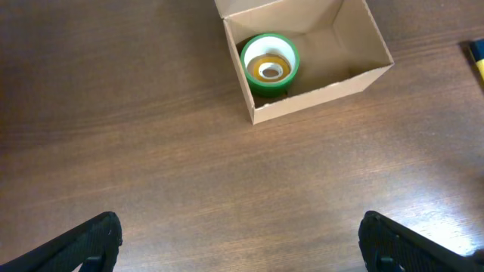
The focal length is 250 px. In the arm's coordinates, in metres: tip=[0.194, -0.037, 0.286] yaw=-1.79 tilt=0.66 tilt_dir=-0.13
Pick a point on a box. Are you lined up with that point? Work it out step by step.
Box: pixel (330, 27)
Where the gripper would land if lowered straight down: (254, 195)
Offset right in the picture ≈ 0.134 m
Offset up in the picture ≈ 0.294 m
Picture right, in the arm's axes = (cos(yaw), sin(yaw)) = (cos(-1.79), sin(-1.79)) = (-0.217, -0.976)
Picture up, in the arm's axes = (-sin(yaw), cos(yaw)) = (0.976, -0.217)
Move = offset right × picture right + offset up × picture up = 0.134 × (-0.217, -0.976) + 0.294 × (0.976, -0.217) = (0.258, -0.195) m
New position = tip + move = (0.194, -0.037) + (0.258, -0.195) = (0.452, -0.232) m
Distance to move = √(0.258² + (-0.195)²) = 0.323 m
Lined up (within 0.02 m)? 0.323 ≥ 0.02, so no
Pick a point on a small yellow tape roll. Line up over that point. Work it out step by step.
Small yellow tape roll: pixel (276, 60)
Where the gripper would land if lowered straight down: (254, 195)
Offset right in the picture ≈ 0.037 m
Offset up in the picture ≈ 0.222 m
Picture right, in the arm's axes = (cos(yaw), sin(yaw)) = (cos(-1.79), sin(-1.79)) = (-0.217, -0.976)
Picture up, in the arm's axes = (-sin(yaw), cos(yaw)) = (0.976, -0.217)
Move = offset right × picture right + offset up × picture up = 0.037 × (-0.217, -0.976) + 0.222 × (0.976, -0.217) = (0.209, -0.084) m
New position = tip + move = (0.194, -0.037) + (0.209, -0.084) = (0.403, -0.121) m
Distance to move = √(0.209² + (-0.084)²) = 0.225 m
Lined up to begin with (within 0.02 m)? 0.225 ≥ 0.02, so no
